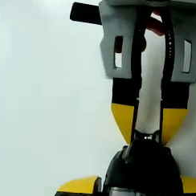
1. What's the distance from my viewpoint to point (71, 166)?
The depth is 7.1 inches.
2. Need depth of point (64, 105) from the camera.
About 8.8 inches from the camera.
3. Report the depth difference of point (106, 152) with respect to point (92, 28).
-4.5 inches.
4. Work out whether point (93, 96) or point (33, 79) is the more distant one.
Point (33, 79), it's more distant.
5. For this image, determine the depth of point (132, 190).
Around 3.1 inches.
